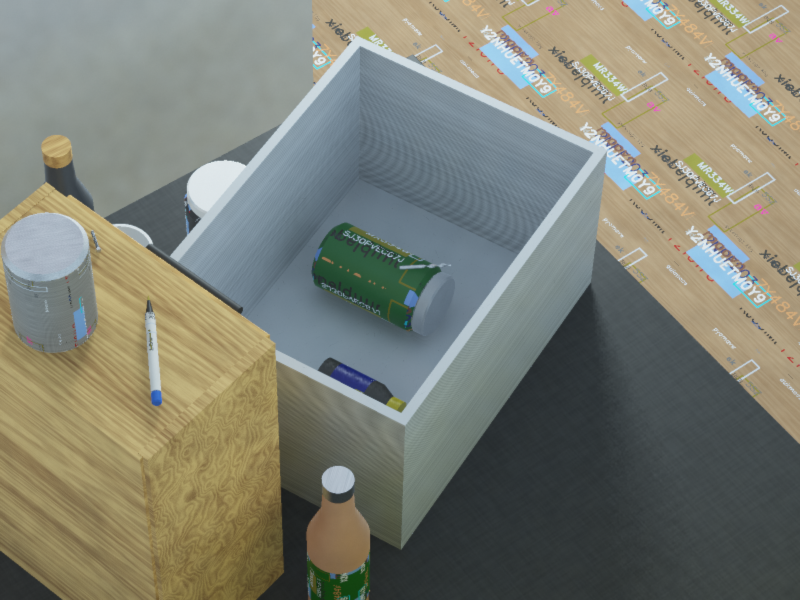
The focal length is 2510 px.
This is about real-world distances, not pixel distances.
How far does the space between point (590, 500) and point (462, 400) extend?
186mm

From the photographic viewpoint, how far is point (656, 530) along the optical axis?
8.329 ft

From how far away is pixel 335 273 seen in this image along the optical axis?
8.711 ft

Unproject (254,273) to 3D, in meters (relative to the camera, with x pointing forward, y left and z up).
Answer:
(2.653, 0.154, 0.028)

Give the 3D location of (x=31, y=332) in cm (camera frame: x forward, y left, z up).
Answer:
(216.2, 31.8, -2.8)

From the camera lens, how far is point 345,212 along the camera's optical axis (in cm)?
278.0

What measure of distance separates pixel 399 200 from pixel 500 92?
118.6 cm

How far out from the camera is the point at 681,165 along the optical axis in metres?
3.86

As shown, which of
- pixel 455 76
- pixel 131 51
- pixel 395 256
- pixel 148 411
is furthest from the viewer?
pixel 455 76

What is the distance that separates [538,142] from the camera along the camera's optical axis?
8.498ft

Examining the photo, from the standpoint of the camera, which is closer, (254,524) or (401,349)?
(254,524)

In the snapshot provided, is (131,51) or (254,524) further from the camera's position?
(131,51)

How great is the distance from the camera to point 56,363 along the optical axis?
2.18m

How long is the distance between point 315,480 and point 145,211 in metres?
0.43

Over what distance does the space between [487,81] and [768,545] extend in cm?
156.6

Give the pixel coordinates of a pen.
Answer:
(153, 355)

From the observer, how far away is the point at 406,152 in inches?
107.34

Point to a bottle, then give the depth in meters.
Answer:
(338, 542), 2.337 meters

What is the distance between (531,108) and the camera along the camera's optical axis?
392.8 cm
